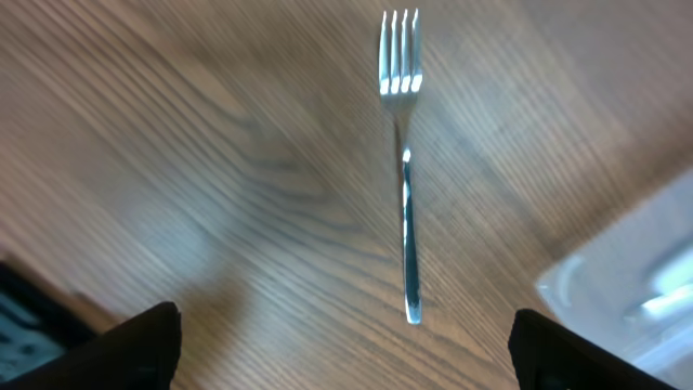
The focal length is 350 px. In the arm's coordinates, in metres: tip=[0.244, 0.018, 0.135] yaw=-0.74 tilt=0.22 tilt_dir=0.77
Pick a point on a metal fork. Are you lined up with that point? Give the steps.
Metal fork: at (401, 74)
Going straight down, the gripper lands at: (343, 195)
Gap right in the image ≈ 0.034 m
Gap up in the image ≈ 0.077 m
Image right, in the arm's axes = (cos(yaw), sin(yaw)) = (cos(-0.74), sin(-0.74)) = (0.738, -0.674)
Image up, in the arm's axes = (-sin(yaw), cos(yaw)) = (0.674, 0.738)
Move = gap right × image right + gap up × image up = 0.034 × (0.738, -0.674) + 0.077 × (0.674, 0.738) = (0.077, 0.034) m
Goal = tip + move = (0.244, 0.018) + (0.077, 0.034) = (0.321, 0.052) m
Length of the move = √(0.077² + 0.034²) = 0.084 m
Lined up (within 0.02 m)? 0.084 ≥ 0.02, so no
